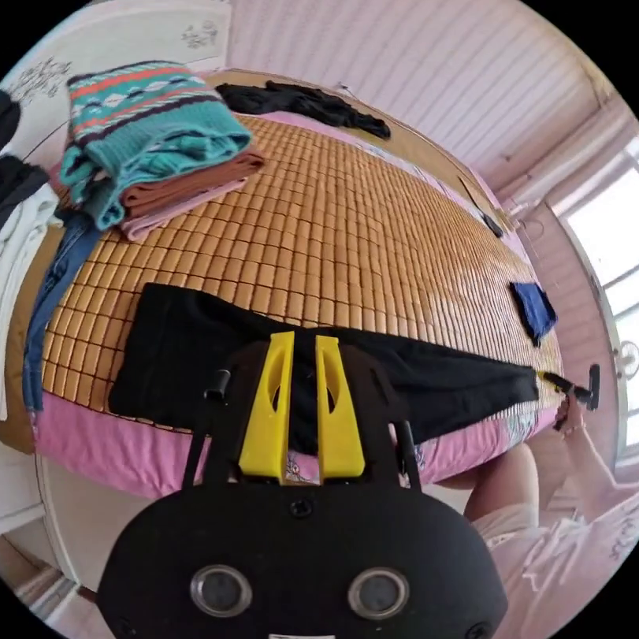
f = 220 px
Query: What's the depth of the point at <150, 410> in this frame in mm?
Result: Roughly 208 millimeters.
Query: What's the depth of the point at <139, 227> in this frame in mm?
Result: Roughly 270 millimeters.
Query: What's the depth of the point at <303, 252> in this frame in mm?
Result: Roughly 389 millimeters.
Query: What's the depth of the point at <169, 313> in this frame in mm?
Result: Roughly 254 millimeters.
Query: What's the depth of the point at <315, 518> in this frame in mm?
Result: Roughly 41 millimeters.
